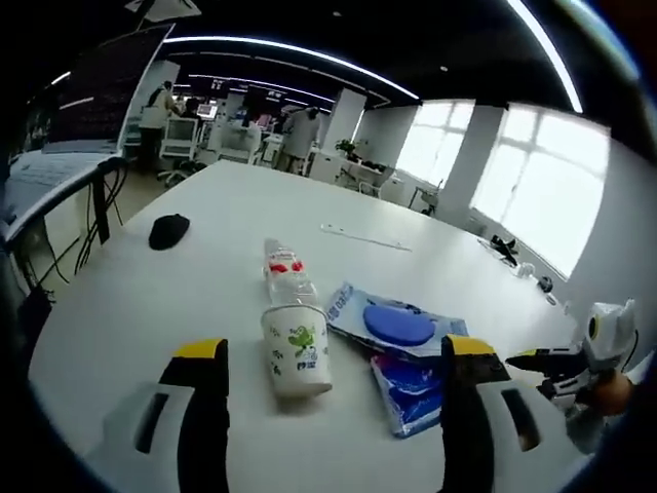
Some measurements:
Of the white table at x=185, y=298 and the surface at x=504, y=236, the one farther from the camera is the surface at x=504, y=236.
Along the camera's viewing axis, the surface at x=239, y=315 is 24 centimeters out.
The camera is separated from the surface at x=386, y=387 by 18 centimeters.
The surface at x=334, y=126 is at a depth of 535 centimeters.
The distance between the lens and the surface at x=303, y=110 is 241 centimeters.
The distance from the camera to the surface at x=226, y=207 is 48 centimeters.
